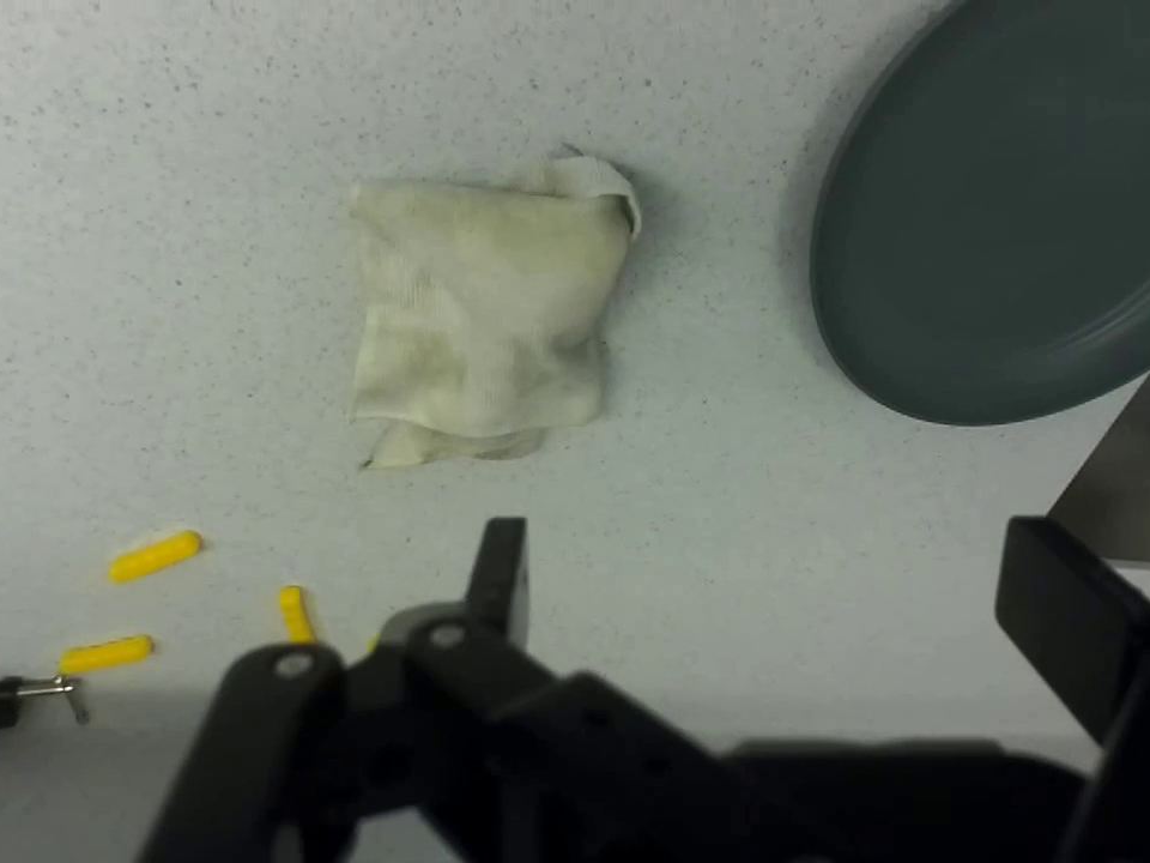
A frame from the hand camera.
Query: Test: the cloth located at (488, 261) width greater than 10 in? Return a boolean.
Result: False
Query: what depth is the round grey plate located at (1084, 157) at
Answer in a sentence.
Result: The depth at the round grey plate located at (1084, 157) is 16 in.
